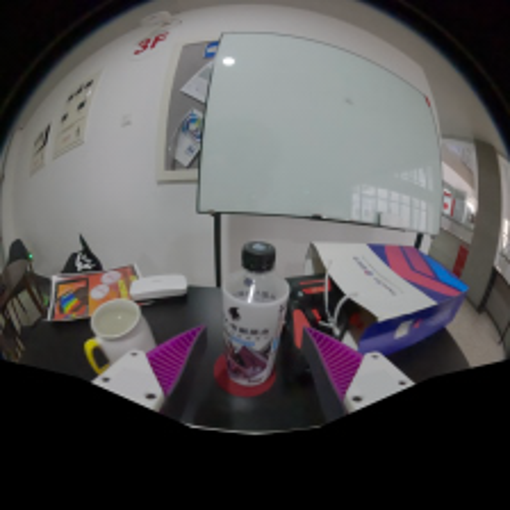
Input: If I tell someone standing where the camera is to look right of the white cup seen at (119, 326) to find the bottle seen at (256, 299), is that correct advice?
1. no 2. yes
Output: 2
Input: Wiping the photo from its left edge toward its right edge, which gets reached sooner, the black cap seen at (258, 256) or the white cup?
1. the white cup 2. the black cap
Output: 1
